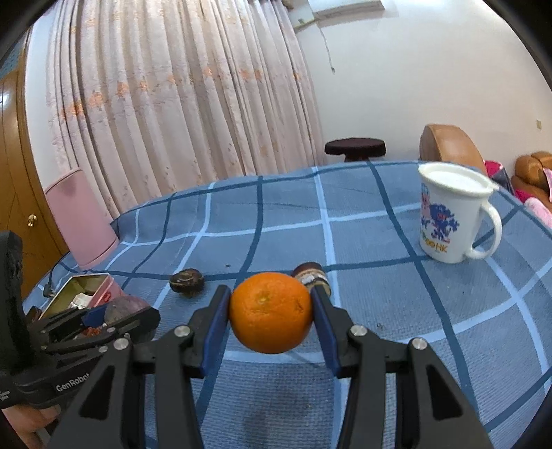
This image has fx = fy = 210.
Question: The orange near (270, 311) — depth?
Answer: It's 9.3 cm away.

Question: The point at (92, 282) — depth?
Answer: It's 24.2 cm away.

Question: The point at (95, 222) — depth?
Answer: It's 36.6 cm away.

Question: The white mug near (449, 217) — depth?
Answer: It's 16.4 cm away.

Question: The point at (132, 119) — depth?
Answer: It's 84.5 cm away.

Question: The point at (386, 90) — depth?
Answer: It's 173.9 cm away.

